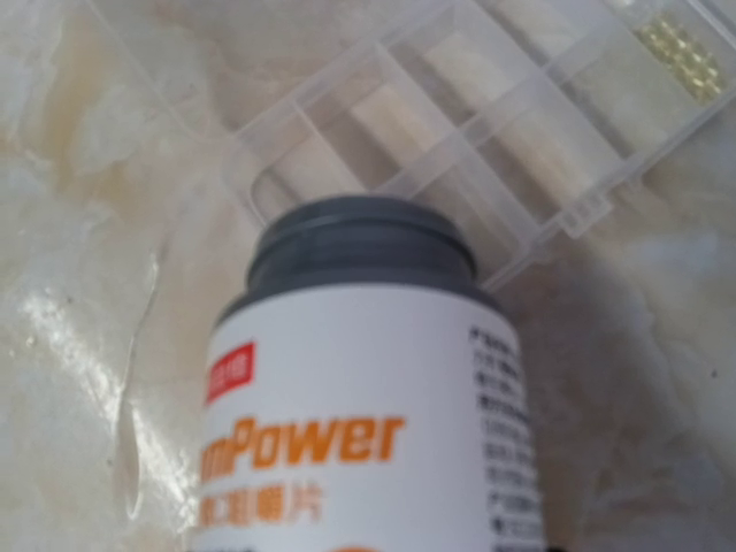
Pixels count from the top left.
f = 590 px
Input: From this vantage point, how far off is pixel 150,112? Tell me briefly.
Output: 16.5 cm from the camera.
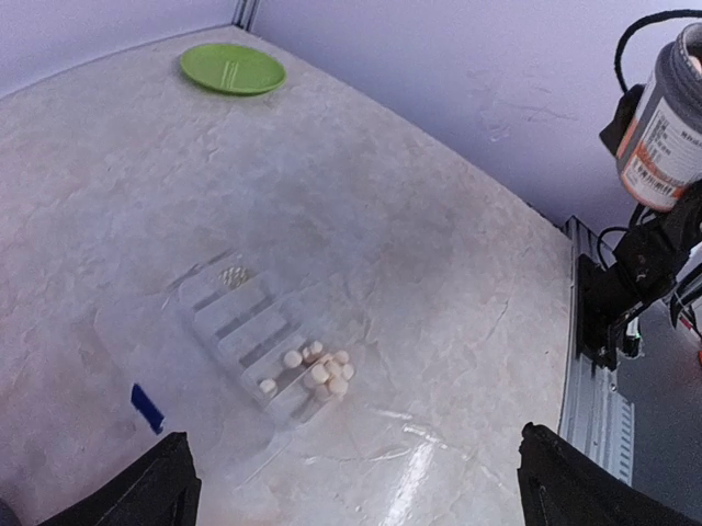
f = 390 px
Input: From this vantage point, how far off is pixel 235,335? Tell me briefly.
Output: 26.2 cm from the camera.
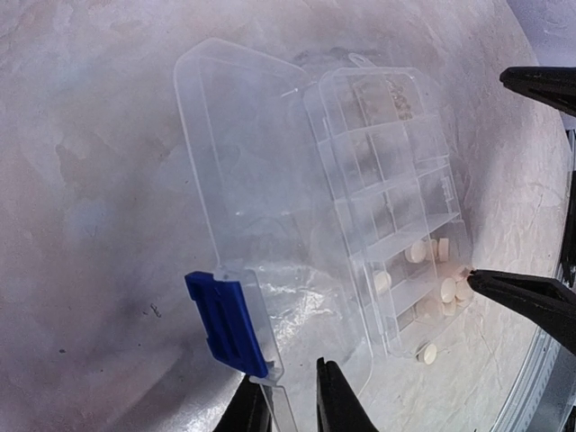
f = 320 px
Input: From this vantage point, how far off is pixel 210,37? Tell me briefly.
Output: 11.1 cm from the camera.
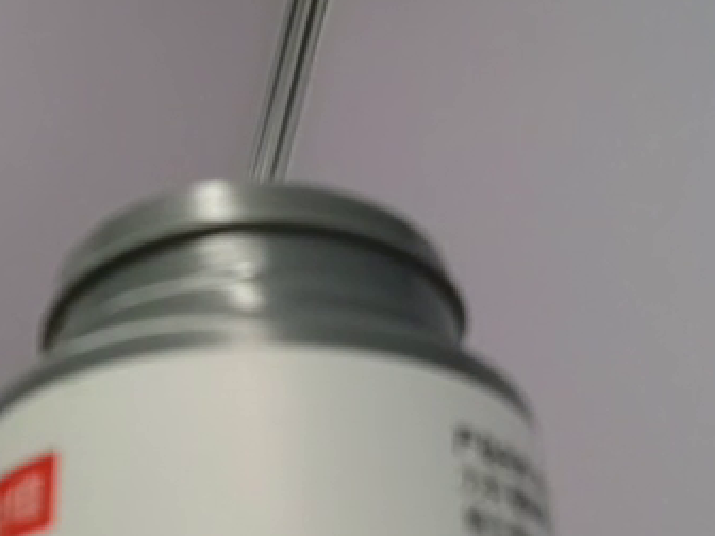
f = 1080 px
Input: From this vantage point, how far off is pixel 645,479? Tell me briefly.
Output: 77.0 cm from the camera.
